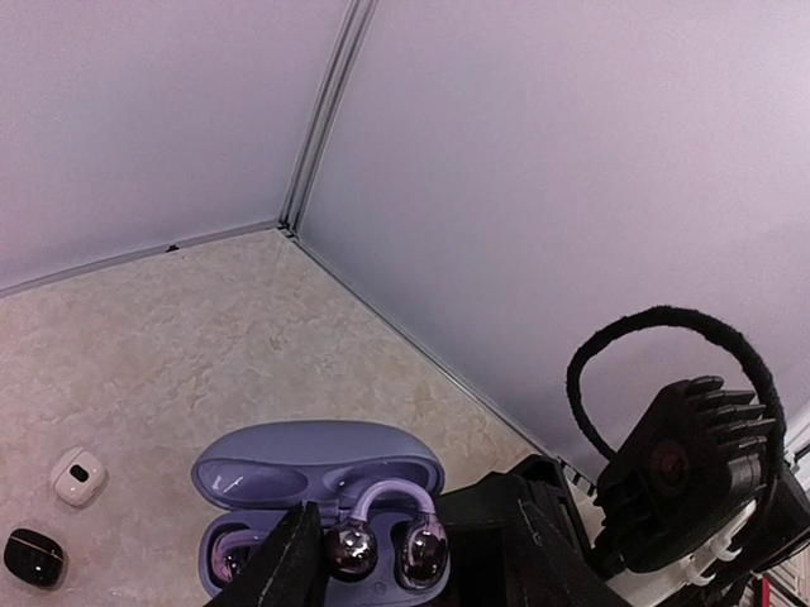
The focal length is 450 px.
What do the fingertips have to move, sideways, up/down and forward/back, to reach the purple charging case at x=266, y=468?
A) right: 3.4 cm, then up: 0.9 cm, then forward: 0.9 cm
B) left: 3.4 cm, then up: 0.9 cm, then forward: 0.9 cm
B
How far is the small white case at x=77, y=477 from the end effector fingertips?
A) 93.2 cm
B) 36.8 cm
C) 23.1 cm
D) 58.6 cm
B
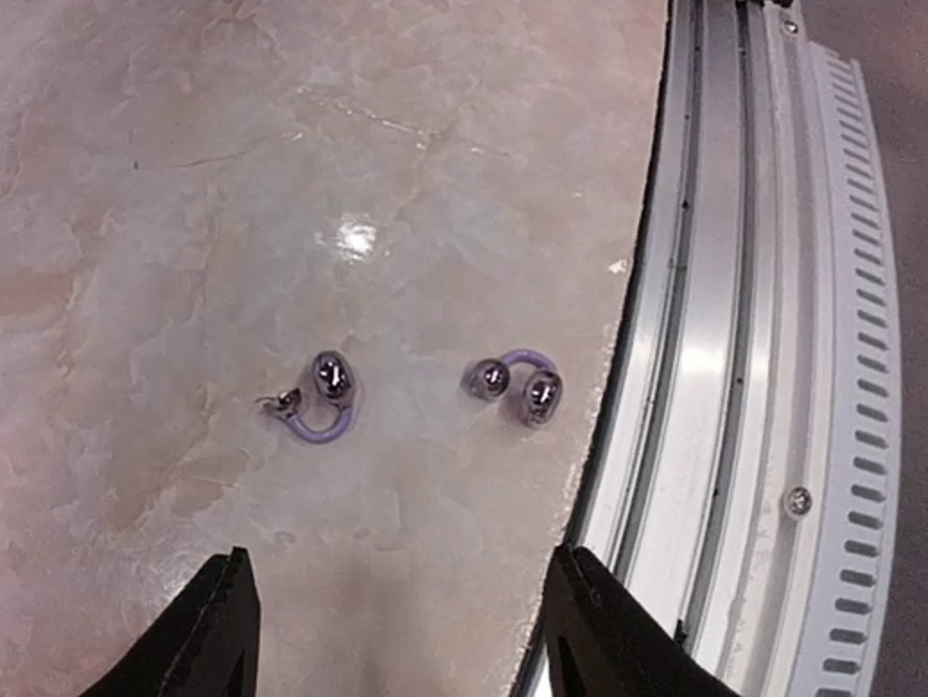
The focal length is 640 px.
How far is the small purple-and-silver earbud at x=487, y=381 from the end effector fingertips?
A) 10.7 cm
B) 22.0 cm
A
